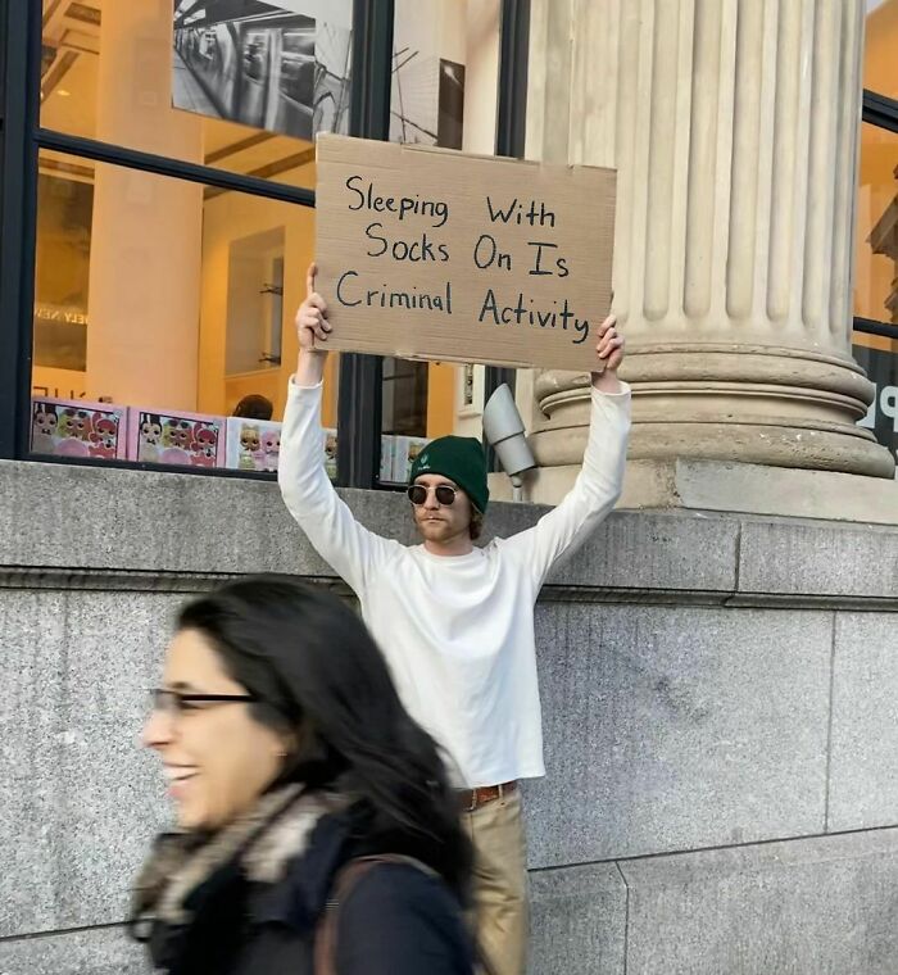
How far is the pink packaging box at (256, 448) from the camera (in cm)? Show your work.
Edge pixels: (225, 444), (279, 444)
Real span ≈ 22.9 cm
Span in the image = 279 - 225 = 54 px
Focal length ≈ 1210 px
Depth = focal length × real span / span in the image = 1210 × 22.9 / 54 = 513.1 cm
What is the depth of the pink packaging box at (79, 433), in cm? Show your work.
Edge pixels: (31, 425), (127, 434)
Real span ≈ 37.1 cm
Span in the image = √((127 - 31)² + (434 - 425)²) = 96 px
Depth = focal length × real span / span in the image = 1210 × 37.1 / 96 = 467.6 cm
